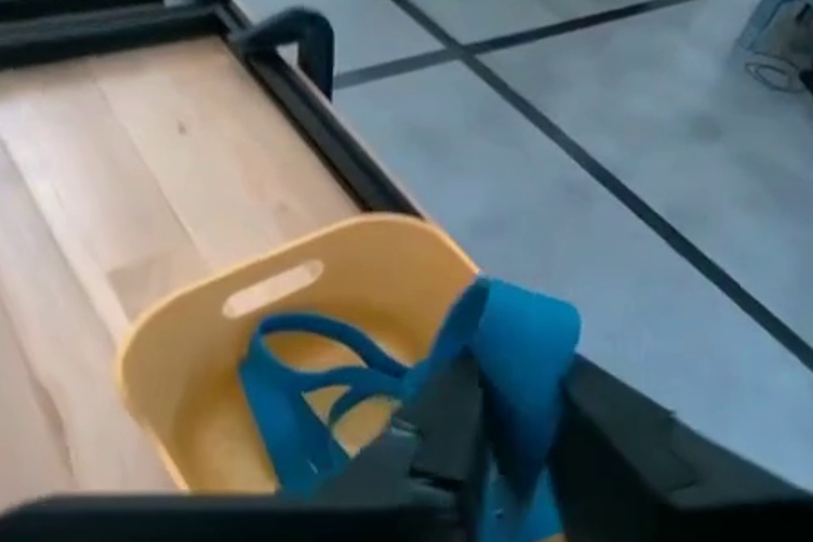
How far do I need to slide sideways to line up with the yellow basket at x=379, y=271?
Just about 1.7 in left.
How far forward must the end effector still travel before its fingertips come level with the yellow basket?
Looks like 6.6 in.
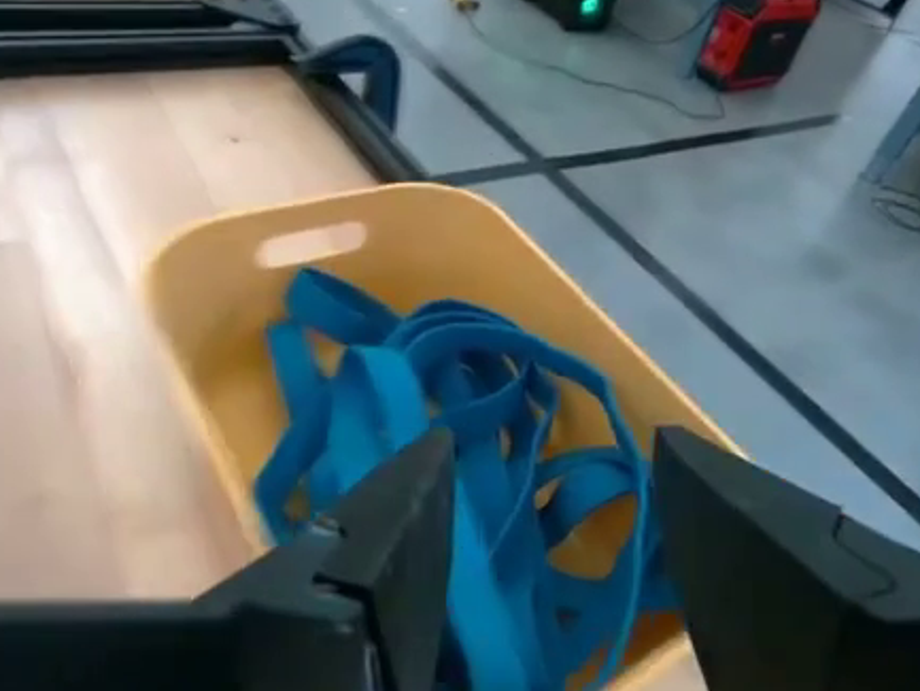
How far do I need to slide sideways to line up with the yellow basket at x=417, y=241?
Just about 1.5 in left.
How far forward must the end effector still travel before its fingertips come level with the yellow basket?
Looks like 7.9 in.
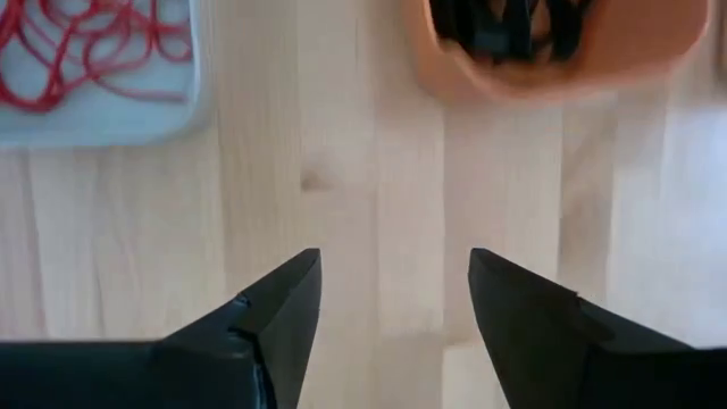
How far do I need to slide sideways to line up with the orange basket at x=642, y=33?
Just about 6.0 in right.
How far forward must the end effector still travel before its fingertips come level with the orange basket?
Looks like 5.4 in.
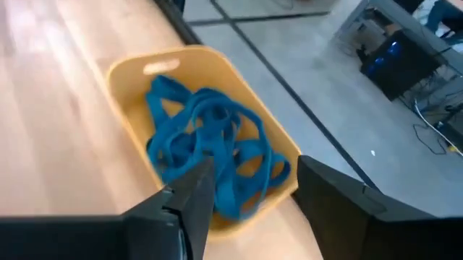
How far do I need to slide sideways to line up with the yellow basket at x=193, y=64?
Just about 2.3 in left.
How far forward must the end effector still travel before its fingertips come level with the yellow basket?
Looks like 8.5 in.
